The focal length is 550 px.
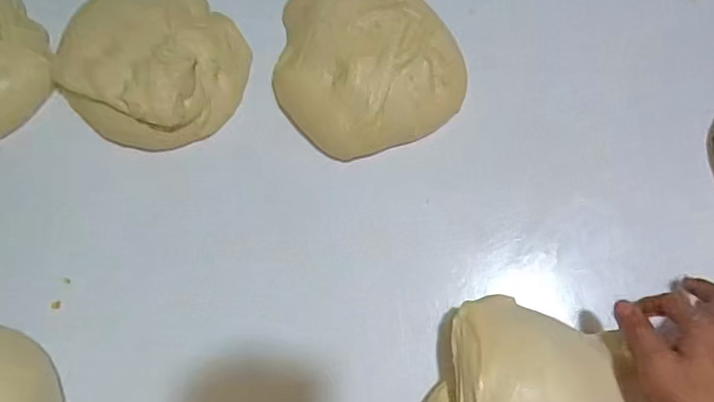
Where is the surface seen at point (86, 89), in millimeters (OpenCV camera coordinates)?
(-280, -116, 584)

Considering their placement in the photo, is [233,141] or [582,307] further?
[233,141]

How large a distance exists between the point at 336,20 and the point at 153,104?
204mm

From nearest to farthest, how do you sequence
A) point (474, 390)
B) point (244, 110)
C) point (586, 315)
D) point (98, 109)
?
point (474, 390) → point (586, 315) → point (98, 109) → point (244, 110)

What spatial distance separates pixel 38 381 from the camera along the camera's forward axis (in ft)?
1.76

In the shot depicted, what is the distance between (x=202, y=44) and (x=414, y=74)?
9.04 inches

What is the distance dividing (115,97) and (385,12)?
0.952ft

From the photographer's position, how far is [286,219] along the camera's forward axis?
2.740 feet

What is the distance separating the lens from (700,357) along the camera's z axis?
0.40m

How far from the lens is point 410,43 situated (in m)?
0.56

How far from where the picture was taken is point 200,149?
79.4cm

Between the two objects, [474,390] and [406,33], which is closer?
[474,390]

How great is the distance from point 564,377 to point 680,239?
0.691 feet

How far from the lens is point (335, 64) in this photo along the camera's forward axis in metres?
0.55

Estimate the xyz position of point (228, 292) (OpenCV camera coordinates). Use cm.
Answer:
(-18.9, 13.5, 82.1)

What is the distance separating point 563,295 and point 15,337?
528 millimetres

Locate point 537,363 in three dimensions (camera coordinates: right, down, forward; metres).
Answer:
(0.150, 0.134, 0.445)

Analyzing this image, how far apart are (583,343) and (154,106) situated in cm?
46.9

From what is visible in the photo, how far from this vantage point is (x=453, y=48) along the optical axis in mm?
582

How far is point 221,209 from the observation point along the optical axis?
2.671 feet

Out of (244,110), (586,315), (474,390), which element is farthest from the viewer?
(244,110)

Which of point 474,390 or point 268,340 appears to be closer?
point 474,390

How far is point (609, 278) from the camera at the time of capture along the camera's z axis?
0.53 metres
